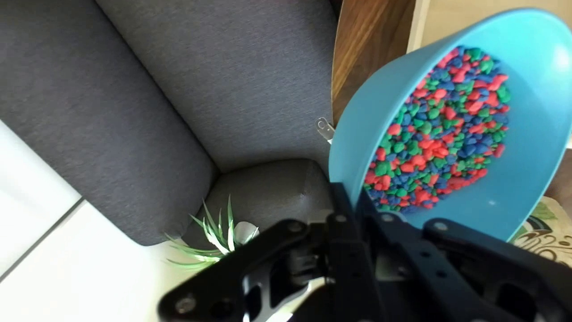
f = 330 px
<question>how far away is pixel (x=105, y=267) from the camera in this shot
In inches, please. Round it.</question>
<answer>49 in or so.</answer>
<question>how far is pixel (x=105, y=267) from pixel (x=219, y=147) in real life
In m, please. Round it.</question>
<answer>About 0.69 m apart.</answer>
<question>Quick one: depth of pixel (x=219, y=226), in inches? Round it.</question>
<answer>It's about 58 in away.</answer>
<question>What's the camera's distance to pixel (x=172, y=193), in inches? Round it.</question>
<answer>The depth is 56 in.</answer>
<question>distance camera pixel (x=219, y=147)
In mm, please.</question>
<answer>Roughly 1603 mm from the viewpoint.</answer>
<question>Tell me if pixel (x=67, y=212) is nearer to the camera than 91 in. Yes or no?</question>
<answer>yes</answer>
